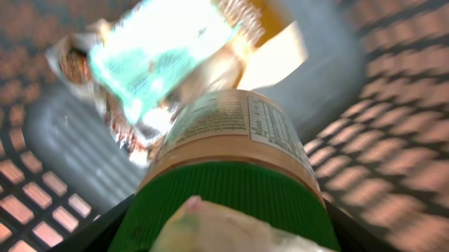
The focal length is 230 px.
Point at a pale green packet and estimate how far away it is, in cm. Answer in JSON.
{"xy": [170, 33], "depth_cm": 20.3}
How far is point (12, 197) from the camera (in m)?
0.202
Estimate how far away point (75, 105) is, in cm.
25.2
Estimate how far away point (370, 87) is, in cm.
25.2
